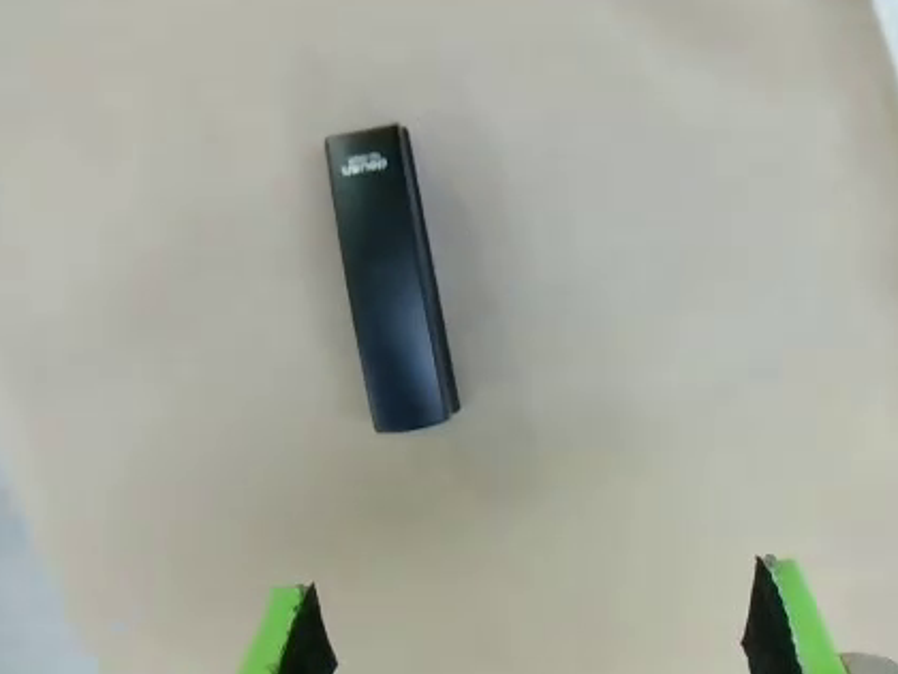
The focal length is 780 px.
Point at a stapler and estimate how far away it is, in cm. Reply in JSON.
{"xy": [392, 281], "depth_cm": 27.3}
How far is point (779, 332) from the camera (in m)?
0.329
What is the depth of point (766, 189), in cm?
31.6
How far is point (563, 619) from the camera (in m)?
0.352
